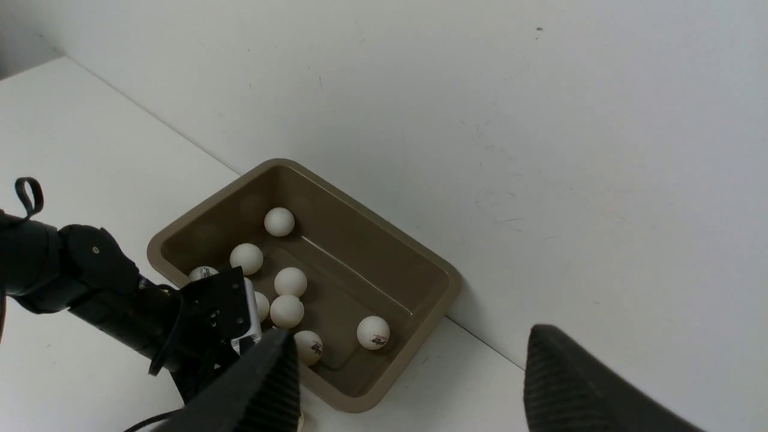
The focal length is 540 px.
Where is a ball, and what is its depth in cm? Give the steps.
Location: (278, 219)
Edge pixels: (264, 222), (294, 222)
Apparent size = 294 - 264 = 30 px
True size ≈ 4.1 cm
Depth = focal length * true size / apparent size = 540 * 4.1 / 30 = 73.8 cm
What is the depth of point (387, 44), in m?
0.541
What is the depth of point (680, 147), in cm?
43.8
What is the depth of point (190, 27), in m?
0.698
